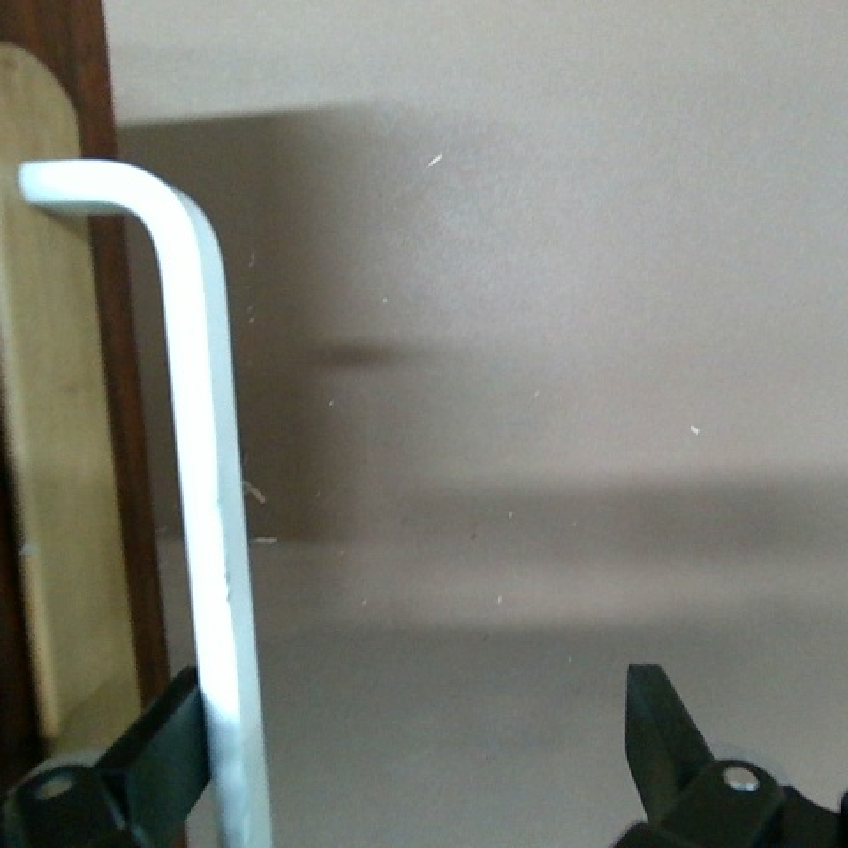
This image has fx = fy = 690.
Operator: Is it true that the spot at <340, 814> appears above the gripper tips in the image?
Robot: No.
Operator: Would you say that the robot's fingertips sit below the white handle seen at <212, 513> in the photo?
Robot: Yes.
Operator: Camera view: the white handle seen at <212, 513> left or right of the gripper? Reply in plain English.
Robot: Horizontally, the white handle seen at <212, 513> is offset from the gripper to the left.
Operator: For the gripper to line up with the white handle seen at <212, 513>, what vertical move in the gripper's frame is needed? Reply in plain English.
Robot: From the hand camera's perspective, the white handle seen at <212, 513> is offset from the gripper centerline by 49mm up.
